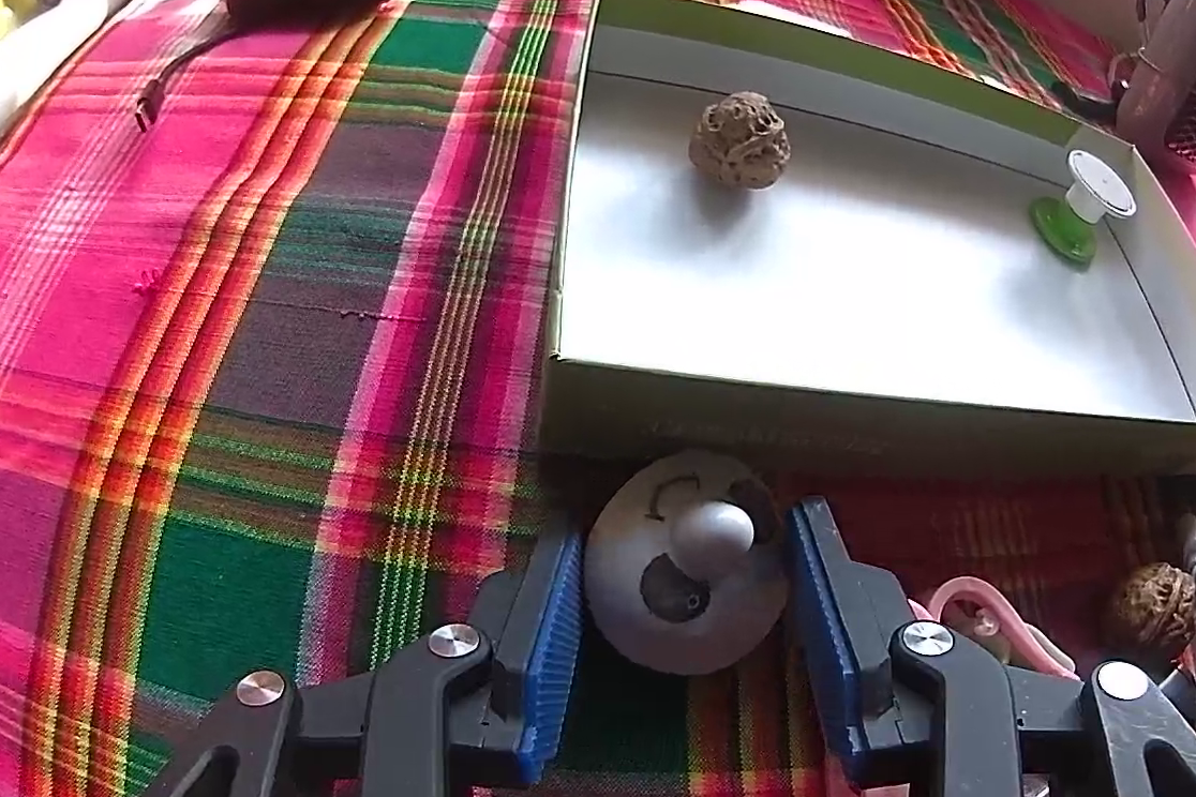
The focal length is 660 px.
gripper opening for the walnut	3 centimetres.
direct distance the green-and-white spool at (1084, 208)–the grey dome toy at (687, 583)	21 centimetres.
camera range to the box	13 centimetres.
